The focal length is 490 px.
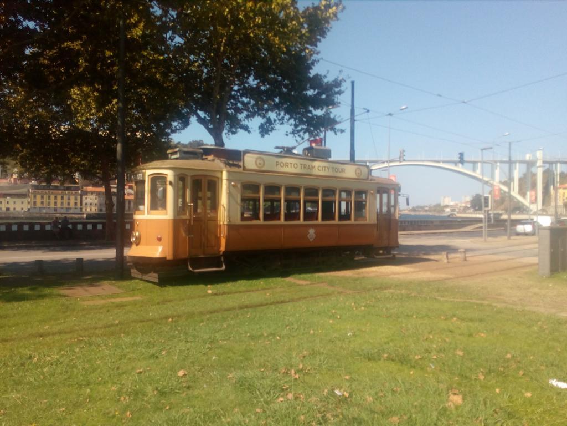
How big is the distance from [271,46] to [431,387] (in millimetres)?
16277

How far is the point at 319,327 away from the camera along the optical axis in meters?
7.75

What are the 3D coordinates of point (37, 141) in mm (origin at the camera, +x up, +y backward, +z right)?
(3774, -26000, -12953)

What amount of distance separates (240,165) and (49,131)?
16.6 metres

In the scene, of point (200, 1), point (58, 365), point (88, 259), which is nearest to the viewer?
point (58, 365)

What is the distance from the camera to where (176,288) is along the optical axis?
40.7 ft

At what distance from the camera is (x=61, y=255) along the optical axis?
2133 cm

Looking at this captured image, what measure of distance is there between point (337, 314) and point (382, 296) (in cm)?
244

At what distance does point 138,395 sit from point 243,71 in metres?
17.7

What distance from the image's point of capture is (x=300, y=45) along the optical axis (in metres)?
20.1

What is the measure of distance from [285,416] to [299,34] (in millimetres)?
17099

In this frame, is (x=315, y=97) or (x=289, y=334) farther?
(x=315, y=97)

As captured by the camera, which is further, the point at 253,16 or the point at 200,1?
the point at 253,16

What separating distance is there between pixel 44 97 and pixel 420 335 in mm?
13499

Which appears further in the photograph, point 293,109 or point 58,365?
point 293,109

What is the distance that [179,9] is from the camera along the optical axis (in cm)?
1337

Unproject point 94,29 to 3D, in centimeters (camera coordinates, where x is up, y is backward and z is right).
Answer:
(499, -1347, -516)

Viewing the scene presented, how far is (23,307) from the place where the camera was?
9523mm

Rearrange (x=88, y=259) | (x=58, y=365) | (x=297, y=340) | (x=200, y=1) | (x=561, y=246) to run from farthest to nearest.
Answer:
(x=88, y=259), (x=561, y=246), (x=200, y=1), (x=297, y=340), (x=58, y=365)

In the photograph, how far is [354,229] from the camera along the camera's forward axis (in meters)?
17.1

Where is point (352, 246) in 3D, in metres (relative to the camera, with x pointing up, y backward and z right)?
(-1.15, -17.20, 2.40)

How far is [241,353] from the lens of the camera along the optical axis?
6359mm

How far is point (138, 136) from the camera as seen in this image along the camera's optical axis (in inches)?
1041
